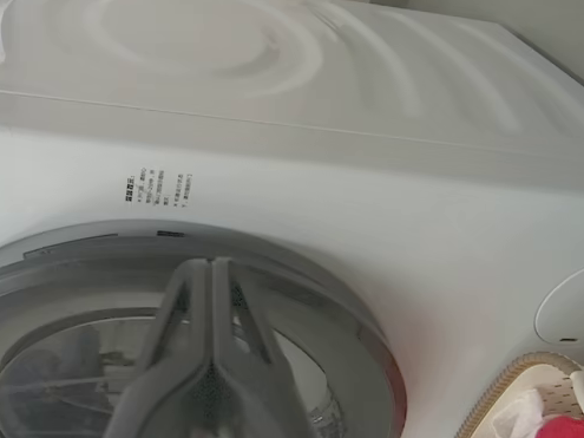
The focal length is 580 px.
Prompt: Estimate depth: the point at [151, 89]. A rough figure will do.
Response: about 473 millimeters

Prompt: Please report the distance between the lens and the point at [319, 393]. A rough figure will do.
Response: about 512 millimeters

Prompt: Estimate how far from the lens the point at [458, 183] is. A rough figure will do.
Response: about 455 millimeters

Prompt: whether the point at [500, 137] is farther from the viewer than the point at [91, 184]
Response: yes

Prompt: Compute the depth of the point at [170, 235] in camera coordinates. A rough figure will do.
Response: about 437 millimeters

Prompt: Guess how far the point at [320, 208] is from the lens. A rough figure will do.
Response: about 450 millimeters

